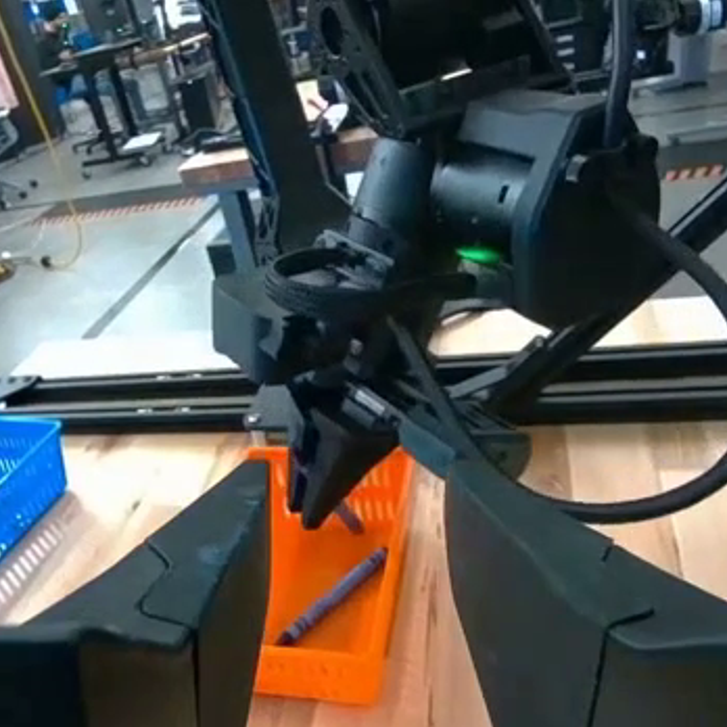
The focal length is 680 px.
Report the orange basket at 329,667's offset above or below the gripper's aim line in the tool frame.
7.0 in down.
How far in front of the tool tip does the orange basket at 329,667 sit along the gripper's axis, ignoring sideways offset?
6.0 in.
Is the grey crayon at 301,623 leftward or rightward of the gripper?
Left.
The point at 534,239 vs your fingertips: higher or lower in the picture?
Higher.
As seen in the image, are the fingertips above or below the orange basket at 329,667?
Above.
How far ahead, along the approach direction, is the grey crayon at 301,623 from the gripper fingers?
8.4 in.
